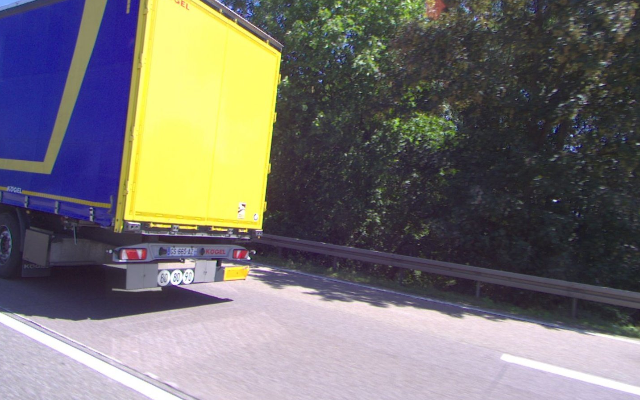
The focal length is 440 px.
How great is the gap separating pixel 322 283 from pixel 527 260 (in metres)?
4.81

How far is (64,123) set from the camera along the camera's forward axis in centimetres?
578

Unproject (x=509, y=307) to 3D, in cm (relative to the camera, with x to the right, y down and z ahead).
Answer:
(436, 240, 1014)

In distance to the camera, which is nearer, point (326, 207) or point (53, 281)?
point (53, 281)

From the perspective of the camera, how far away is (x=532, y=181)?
11.2 meters

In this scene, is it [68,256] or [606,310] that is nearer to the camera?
[68,256]

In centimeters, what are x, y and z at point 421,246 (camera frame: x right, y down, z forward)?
(288, 126, 1247)

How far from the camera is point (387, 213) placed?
51.0 ft

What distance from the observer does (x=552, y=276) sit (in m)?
10.3

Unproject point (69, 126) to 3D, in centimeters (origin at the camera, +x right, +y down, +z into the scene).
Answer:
(-327, -92, 573)

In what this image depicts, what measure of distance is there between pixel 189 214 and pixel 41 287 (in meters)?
2.85

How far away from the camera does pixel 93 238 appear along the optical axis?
6.22 meters

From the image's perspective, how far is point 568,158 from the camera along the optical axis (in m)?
10.0

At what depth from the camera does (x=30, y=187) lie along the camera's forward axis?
237 inches

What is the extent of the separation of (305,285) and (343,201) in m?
5.32

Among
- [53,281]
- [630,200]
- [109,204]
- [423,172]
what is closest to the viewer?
[109,204]

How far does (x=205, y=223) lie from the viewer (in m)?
4.70

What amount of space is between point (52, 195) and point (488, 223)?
32.3 feet

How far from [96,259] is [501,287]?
32.9ft

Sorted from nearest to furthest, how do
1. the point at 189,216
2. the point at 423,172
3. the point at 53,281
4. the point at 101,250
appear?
1. the point at 189,216
2. the point at 101,250
3. the point at 53,281
4. the point at 423,172

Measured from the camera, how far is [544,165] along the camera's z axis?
41.5 feet

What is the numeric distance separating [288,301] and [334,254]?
4944mm

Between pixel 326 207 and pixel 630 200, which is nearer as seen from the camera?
pixel 630 200
